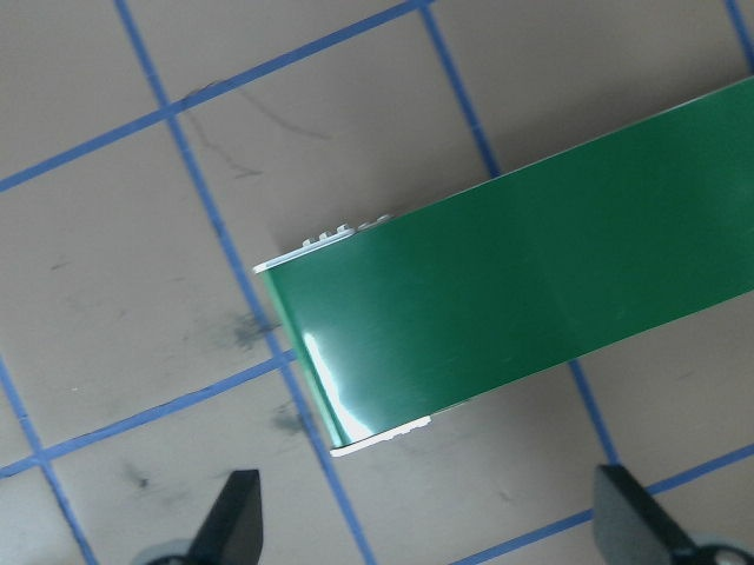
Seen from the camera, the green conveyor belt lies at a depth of 41 centimetres.
